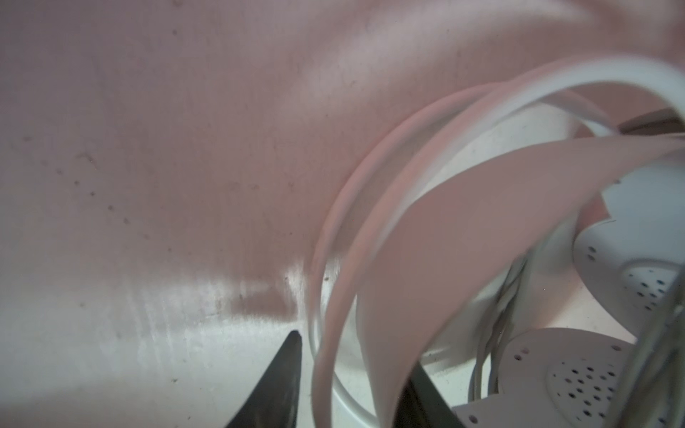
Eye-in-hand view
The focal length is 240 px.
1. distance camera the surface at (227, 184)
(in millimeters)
77
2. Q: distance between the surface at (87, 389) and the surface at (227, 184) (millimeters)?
88
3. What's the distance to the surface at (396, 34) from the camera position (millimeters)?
76
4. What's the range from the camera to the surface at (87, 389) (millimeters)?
86
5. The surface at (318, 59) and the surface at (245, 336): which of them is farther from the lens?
surface at (245, 336)
